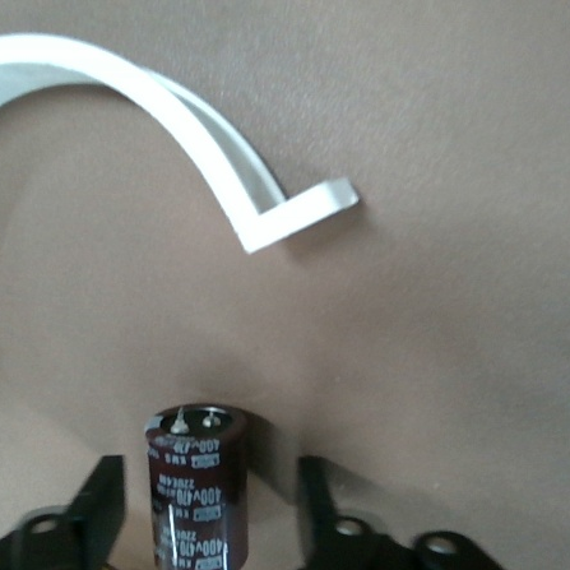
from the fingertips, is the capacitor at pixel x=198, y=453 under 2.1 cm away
nope
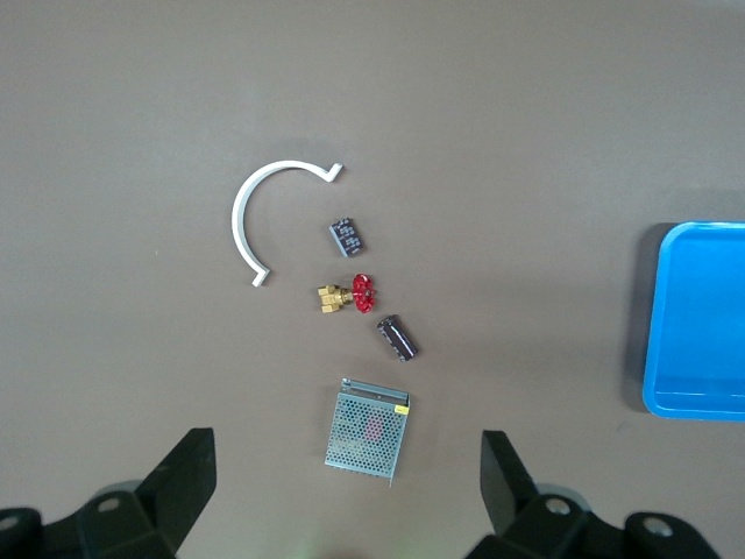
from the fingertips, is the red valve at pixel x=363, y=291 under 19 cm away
nope
